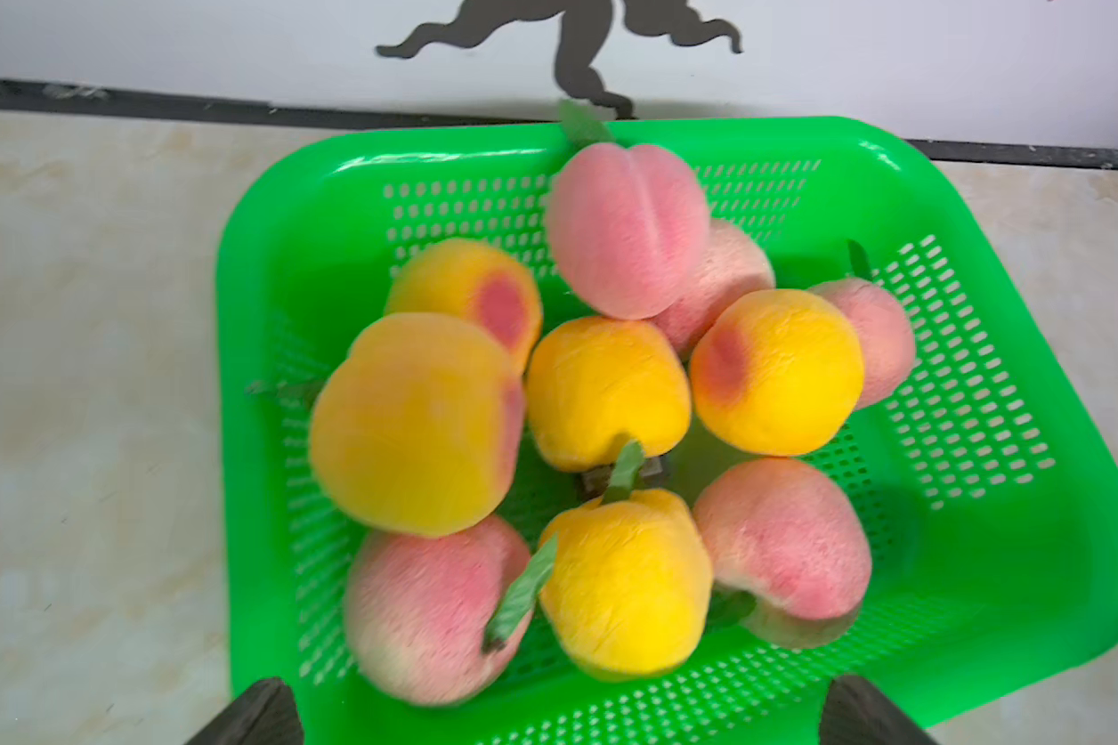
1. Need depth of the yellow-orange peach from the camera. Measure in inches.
It's roughly 7.2 inches from the lens.
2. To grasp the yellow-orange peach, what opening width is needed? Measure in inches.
Around 2.7 inches, I'd say.
